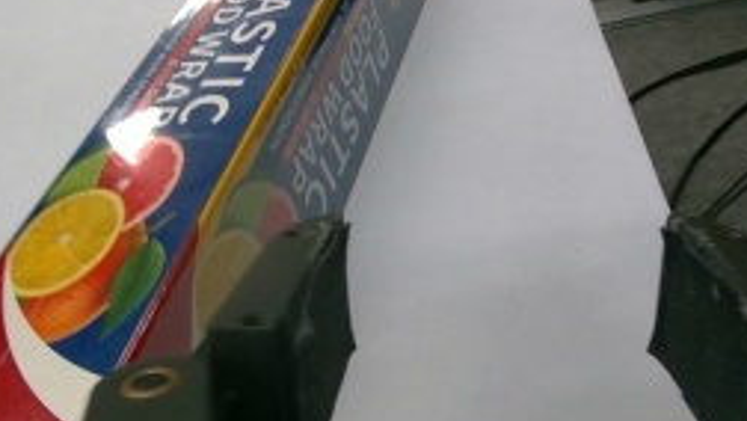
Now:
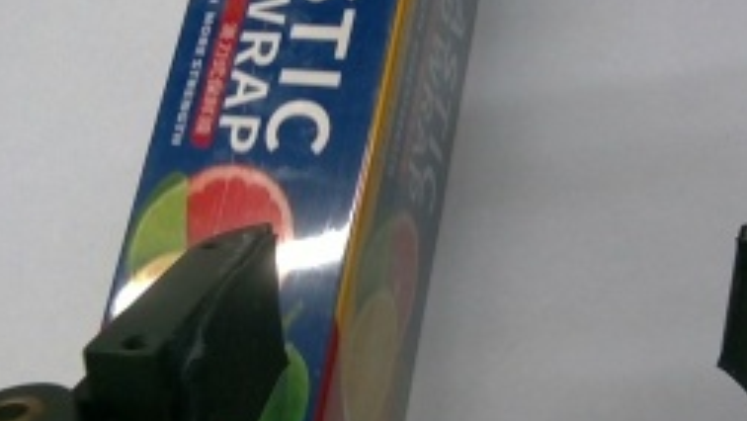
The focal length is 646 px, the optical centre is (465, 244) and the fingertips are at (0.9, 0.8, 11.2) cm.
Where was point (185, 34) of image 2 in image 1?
[142, 66]
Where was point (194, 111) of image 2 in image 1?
[132, 107]
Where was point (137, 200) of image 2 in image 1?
[70, 160]
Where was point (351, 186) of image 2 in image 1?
[235, 141]
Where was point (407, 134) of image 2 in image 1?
[293, 134]
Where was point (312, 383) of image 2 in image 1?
[166, 267]
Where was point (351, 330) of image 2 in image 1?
[210, 239]
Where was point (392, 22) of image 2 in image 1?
[290, 50]
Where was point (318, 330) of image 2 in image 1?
[181, 228]
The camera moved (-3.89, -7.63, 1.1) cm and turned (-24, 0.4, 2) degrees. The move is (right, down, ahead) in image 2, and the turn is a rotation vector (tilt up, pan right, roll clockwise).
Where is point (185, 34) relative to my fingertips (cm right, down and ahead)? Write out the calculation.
Same point in image 1: (142, 66)
Lens distortion: small
Without the rotation = (142, 66) rotated by (24, -0.4, -2) degrees = (44, -272)
Parallax in y = -272 - 34 = -306 px
Pixels from centre = -272 - 244 = -516 px
Depth = (focal length * move down - pixels from centre * move ahead) / parallax = (646 * (-7.63) - (-516) * 1.1) / (-306) = (-4928.98 - (-567.6)) / (-306) = -4361.38 / (-306) = 14.3 cm
Right of the camera = (x - centre x) * depth / focal length = (185 - 465) * 14.3 / 646 = -6.2 cm
Down from the camera = (y - centre y) * depth / focal length = (34 - 244) * 14.3 / 646 = -4.6 cm
From the fingertips = (right, down, depth) - fingertips = (-6.2, -4.6, 14.3) - (0.9, 0.8, 11.2) = (-7.1, -5.4, 3.1) cm
Between the fingers? no
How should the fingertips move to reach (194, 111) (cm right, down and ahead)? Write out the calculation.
Same point in image 1: (132, 107)
Lens distortion: small
Without the rotation = (132, 107) rotated by (24, -0.4, -2) degrees = (47, -210)
Parallax in y = -210 - 111 = -321 px
Pixels from centre = -210 - 244 = -454 px
Depth = (focal length * move down - pixels from centre * move ahead) / parallax = (646 * (-7.63) - (-454) * 1.1) / (-321) = (-4928.98 - (-499.4)) / (-321) = -4429.58 / (-321) = 13.8 cm
Right of the camera = (x - centre x) * depth / focal length = (194 - 465) * 13.8 / 646 = -5.8 cm
Down from the camera = (y - centre y) * depth / focal length = (111 - 244) * 13.8 / 646 = -2.8 cm
From the fingertips = (right, down, depth) - fingertips = (-5.8, -2.8, 13.8) - (0.9, 0.8, 11.2) = (-6.7, -3.6, 2.6) cm
Between the fingers? no
